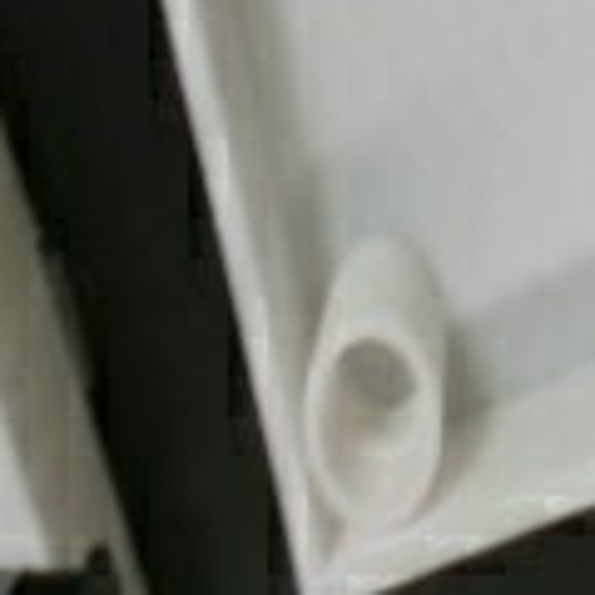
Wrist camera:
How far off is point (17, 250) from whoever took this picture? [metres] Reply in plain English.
The camera sees point (17, 250) at a depth of 0.212 metres.

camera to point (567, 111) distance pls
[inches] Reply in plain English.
From the lens, point (567, 111) is about 7.1 inches away.

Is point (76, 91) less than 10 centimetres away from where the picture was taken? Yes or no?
no

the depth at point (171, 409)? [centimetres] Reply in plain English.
Along the camera's viewing axis, point (171, 409) is 22.3 centimetres out.

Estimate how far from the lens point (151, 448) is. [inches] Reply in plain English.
Point (151, 448) appears at a camera distance of 8.9 inches.

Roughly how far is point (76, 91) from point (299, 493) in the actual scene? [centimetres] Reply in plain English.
distance from point (76, 91) to point (299, 493) is roughly 8.2 centimetres

